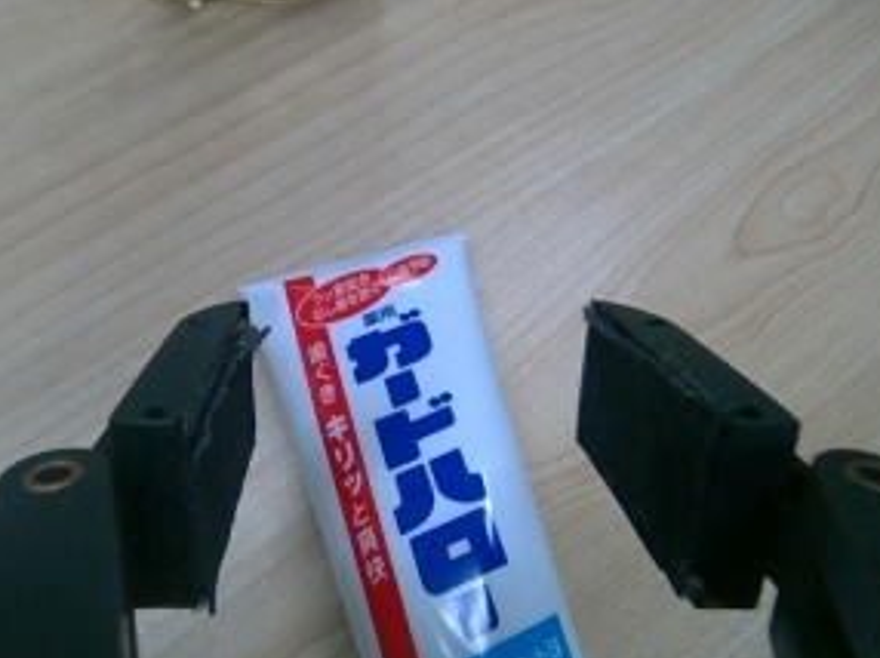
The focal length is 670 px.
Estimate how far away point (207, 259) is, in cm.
18.6
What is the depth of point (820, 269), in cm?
18.8
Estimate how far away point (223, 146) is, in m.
0.200
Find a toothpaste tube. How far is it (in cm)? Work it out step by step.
Location: (376, 355)
Endpoints: (318, 509), (519, 453)
Size in the image = √((519 - 318)² + (509 - 453)²) = 209 px
Actual size ≈ 4.5 cm
Depth = focal length · actual size / size in the image = 670 · 4.5 / 209 = 14.4 cm
